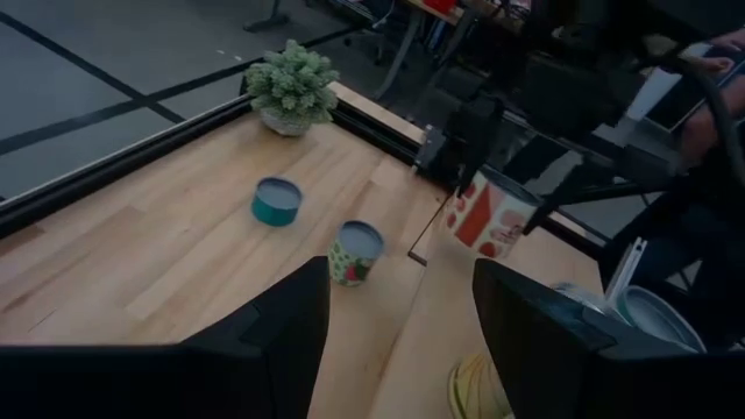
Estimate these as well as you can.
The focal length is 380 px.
Query: If a level laser beam moves downward across the image from its top, which of the green plant or the teal can at pixel (277, 200) does it cross first?
Result: the green plant
Query: With a gradient filter shading the lower part of the frame, which of the green-and-red labelled can at pixel (354, 253) or the green plant receives heavier shading?
Result: the green-and-red labelled can
